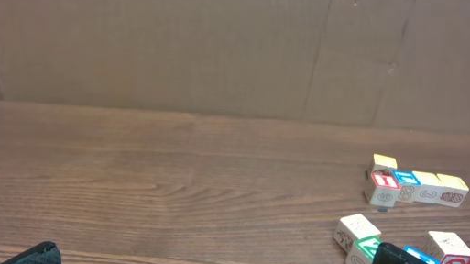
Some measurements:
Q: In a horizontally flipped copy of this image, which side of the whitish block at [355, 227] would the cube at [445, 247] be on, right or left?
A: Left
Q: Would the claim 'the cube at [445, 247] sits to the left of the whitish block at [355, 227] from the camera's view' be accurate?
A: No
